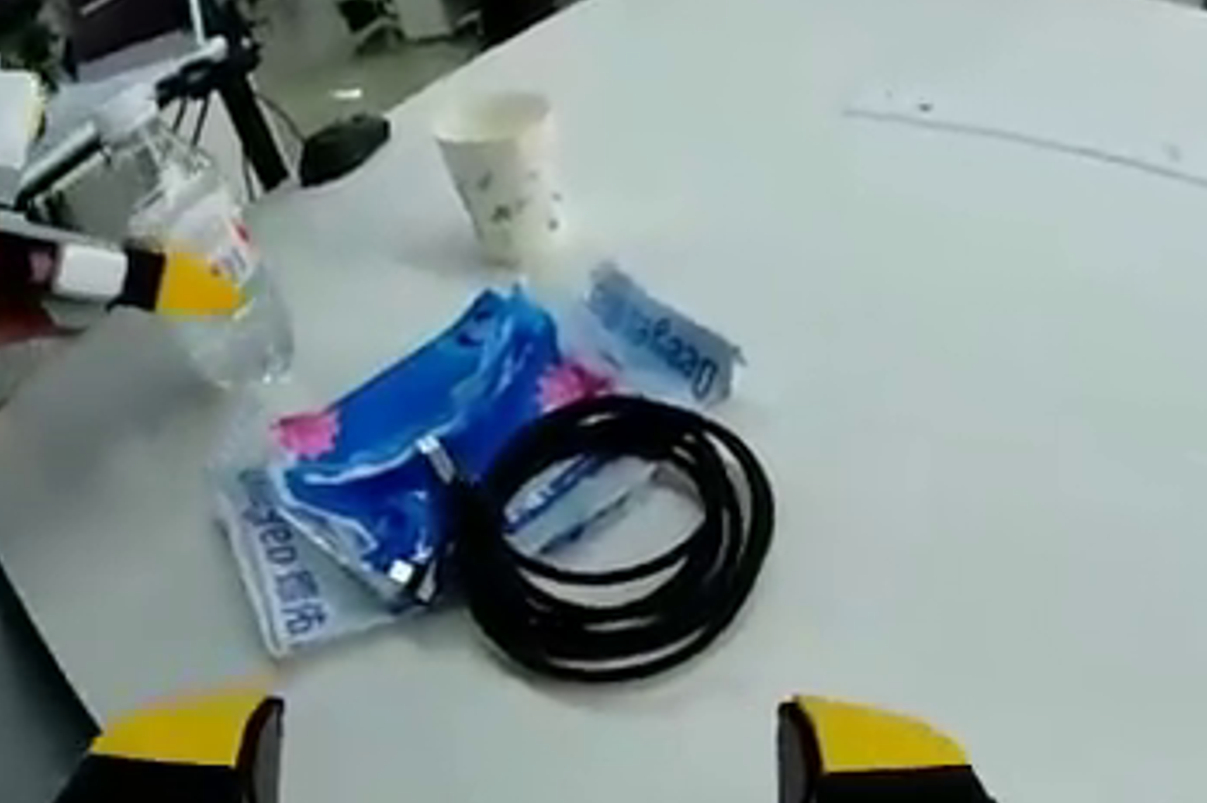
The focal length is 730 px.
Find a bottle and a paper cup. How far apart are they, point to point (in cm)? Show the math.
Bottle: at (178, 199), depth ≈ 31.4 cm
Paper cup: at (510, 199), depth ≈ 38.2 cm
Offset across the image ≈ 15.7 cm
Depth offset = 38.2 - 31.4 = 6.8 cm
Straight-line distance = sqrt(offset across the image^2 + depth offset^2) = sqrt(15.7^2 + 6.8^2) = 17.1 cm
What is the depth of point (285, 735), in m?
0.220
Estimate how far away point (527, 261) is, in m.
0.410
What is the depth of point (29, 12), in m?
3.580
